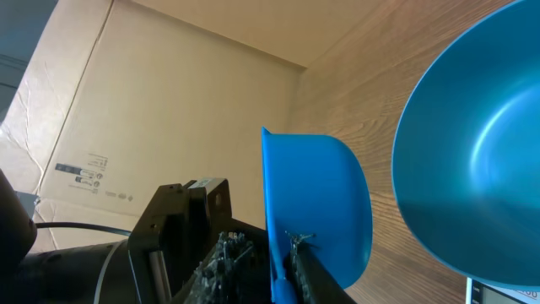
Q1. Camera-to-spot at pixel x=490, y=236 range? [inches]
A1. 7.5 in

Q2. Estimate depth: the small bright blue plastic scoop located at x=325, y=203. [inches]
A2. 4.4 in

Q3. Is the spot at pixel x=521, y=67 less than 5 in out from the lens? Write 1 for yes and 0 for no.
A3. 0

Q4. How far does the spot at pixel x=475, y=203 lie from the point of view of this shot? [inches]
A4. 8.5 in

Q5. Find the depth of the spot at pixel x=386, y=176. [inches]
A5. 15.6 in

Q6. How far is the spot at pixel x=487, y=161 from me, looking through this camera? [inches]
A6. 8.7 in

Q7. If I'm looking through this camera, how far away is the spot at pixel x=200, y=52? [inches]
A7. 32.6 in

